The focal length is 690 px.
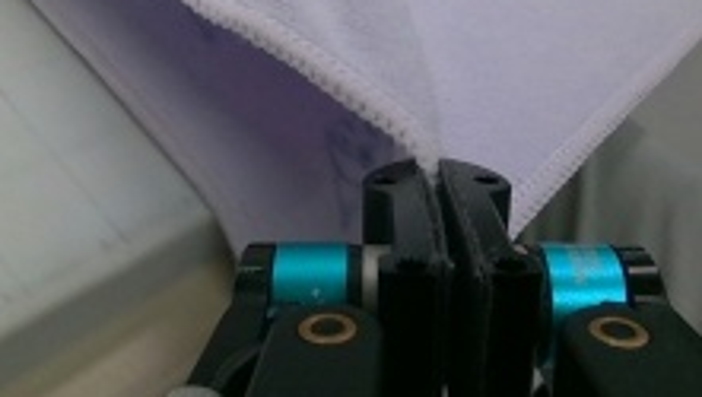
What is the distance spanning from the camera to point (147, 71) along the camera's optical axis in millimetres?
158

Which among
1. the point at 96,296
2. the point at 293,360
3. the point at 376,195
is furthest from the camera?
the point at 96,296

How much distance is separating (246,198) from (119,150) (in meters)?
0.029

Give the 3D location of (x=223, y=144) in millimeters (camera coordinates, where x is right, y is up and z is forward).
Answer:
(-27, 12, 149)

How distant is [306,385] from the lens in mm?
62

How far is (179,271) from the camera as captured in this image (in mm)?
139

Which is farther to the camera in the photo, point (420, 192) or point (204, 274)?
point (204, 274)

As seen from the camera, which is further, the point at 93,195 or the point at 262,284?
the point at 93,195

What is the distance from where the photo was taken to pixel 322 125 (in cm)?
15.1

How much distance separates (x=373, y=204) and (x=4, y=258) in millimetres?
70

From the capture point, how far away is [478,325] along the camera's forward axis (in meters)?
0.080

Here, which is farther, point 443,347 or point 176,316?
point 176,316

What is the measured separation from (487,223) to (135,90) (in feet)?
0.311

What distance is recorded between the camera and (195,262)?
13.8 cm

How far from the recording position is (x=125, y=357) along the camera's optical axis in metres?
0.129

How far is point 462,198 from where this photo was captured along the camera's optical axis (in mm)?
96

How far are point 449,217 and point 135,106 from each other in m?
0.083

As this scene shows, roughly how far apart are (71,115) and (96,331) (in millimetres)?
48

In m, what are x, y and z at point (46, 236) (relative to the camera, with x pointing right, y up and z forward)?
(-0.056, -0.007, 0.127)

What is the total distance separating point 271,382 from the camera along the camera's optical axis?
0.063 meters

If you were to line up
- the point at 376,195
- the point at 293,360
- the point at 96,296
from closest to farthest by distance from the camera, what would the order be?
the point at 293,360
the point at 376,195
the point at 96,296

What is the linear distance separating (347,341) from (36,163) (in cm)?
9.3

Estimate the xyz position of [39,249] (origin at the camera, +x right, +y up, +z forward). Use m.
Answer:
(-0.056, -0.009, 0.126)
